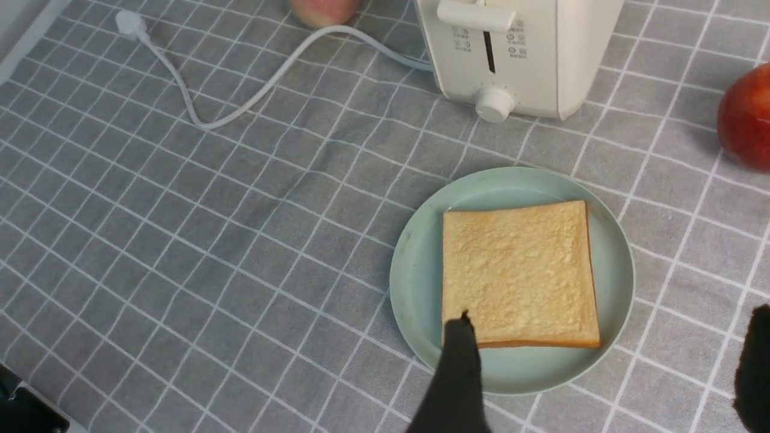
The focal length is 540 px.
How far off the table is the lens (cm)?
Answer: 42.1
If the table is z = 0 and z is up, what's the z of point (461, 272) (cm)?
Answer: 3.3
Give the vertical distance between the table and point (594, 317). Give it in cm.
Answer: 2.1
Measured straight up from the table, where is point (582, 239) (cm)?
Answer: 2.2
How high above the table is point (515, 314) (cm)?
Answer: 3.2
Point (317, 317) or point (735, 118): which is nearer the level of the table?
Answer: point (317, 317)
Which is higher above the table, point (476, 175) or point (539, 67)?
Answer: point (539, 67)
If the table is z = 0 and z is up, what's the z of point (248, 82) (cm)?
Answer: 0.0
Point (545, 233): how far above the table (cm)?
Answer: 3.3
